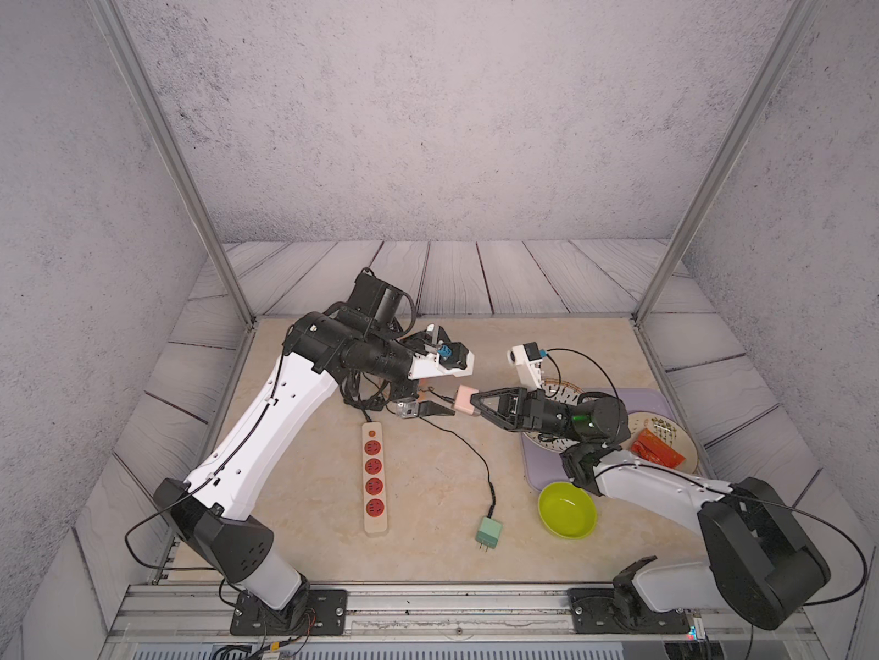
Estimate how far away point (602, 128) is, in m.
0.873
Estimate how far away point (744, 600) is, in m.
0.440
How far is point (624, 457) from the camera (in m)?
0.618
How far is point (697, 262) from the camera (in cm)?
102.1
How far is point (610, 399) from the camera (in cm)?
60.2
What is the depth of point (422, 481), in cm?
91.0
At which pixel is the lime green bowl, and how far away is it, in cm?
(568, 512), 86.6 cm
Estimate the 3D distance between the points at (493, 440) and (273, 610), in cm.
54.9
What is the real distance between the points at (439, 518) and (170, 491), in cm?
56.5
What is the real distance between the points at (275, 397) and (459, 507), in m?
0.565
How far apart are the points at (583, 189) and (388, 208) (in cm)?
46.3
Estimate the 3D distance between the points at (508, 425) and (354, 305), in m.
0.300
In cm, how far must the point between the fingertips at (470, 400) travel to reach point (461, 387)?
2.5
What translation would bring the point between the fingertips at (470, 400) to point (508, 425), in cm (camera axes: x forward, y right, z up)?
-1.7, 5.7, -3.8
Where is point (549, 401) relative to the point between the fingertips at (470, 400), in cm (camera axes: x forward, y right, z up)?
1.0, 12.7, -0.4
